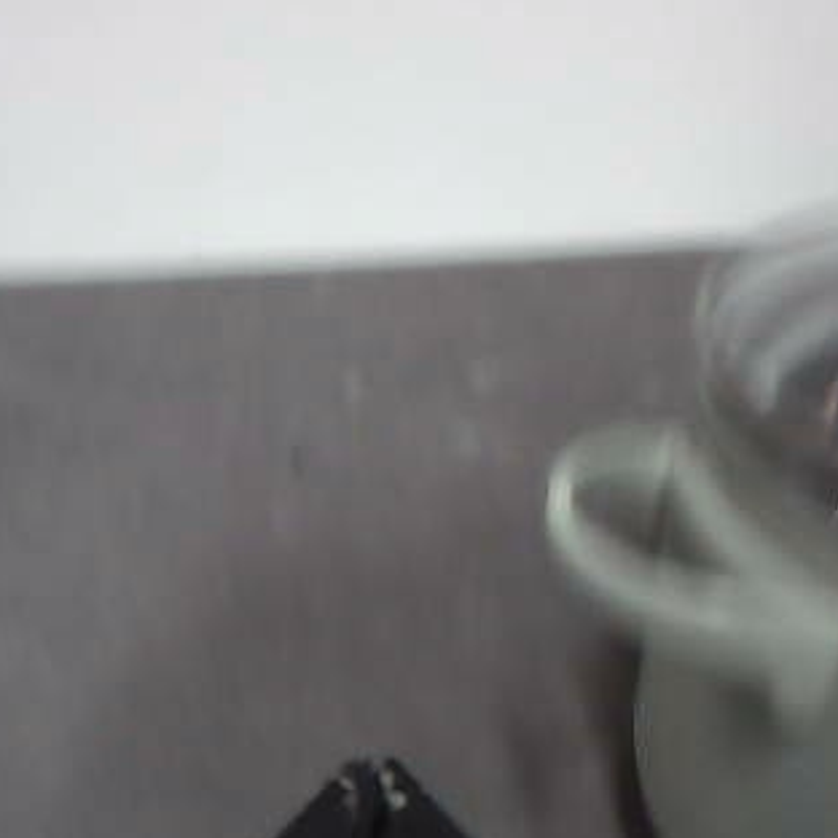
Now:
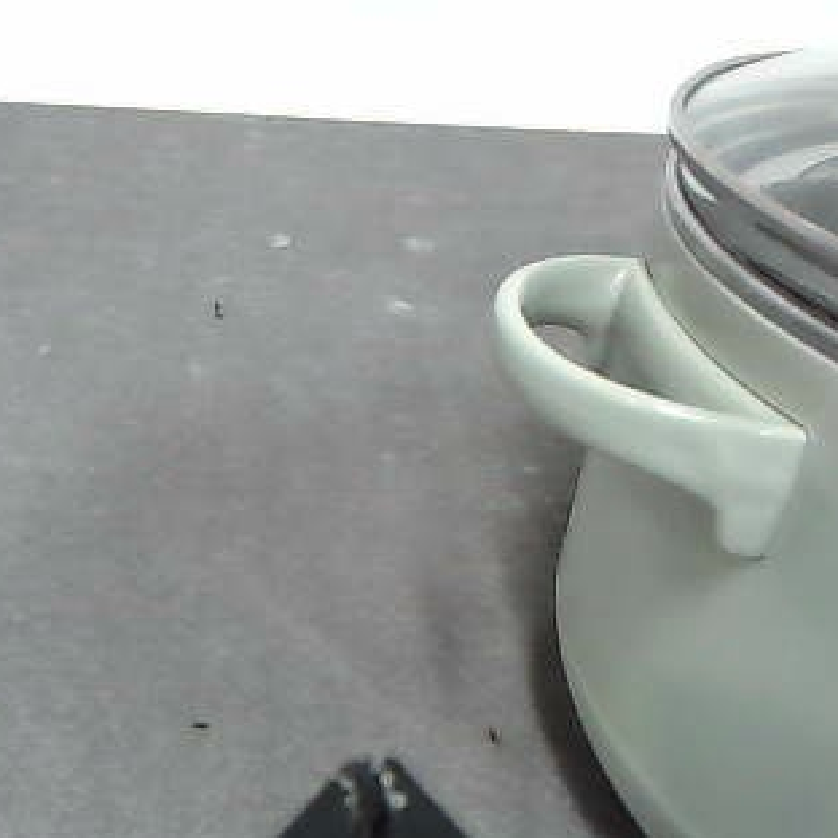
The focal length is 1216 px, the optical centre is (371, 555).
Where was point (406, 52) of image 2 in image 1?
[462, 199]
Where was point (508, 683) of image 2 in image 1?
[595, 813]
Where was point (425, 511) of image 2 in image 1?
[504, 645]
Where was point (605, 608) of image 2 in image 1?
[679, 740]
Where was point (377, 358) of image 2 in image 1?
[450, 496]
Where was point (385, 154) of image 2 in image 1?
[448, 296]
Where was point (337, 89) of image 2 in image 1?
[399, 239]
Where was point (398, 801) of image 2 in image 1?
on the gripper
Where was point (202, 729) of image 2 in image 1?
out of view
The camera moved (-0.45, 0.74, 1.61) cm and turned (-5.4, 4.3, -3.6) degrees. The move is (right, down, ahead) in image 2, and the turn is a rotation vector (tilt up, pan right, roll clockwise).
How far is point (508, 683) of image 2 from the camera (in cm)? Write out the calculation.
In image 1: (595, 813)
Lens distortion: small
With the camera's turn undone = (595, 813) rotated by (5.4, -4.3, 3.6) degrees = (486, 704)
Parallax in x = 486 - 508 = -22 px
Pixels from centre = 486 - 371 = 115 px
Depth = (focal length * move right - pixels from centre * move ahead) / parallax = (1216 * (-0.45) - 115 * 1.61) / (-22) = (-547.2 - 185.15) / (-22) = -732.35 / (-22) = 33.3 cm
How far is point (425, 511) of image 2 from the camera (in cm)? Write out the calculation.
In image 1: (504, 645)
Lens distortion: small
With the camera's turn undone = (504, 645) rotated by (5.4, -4.3, 3.6) degrees = (410, 535)
Parallax in y = 535 - 511 = 24 px
Pixels from centre = 535 - 555 = -20 px
Depth = (focal length * move down - pixels from centre * move ahead) / parallax = (1216 * 0.74 - (-20) * 1.61) / 24 = (899.84 - (-32.2)) / 24 = 932.04 / 24 = 38.8 cm
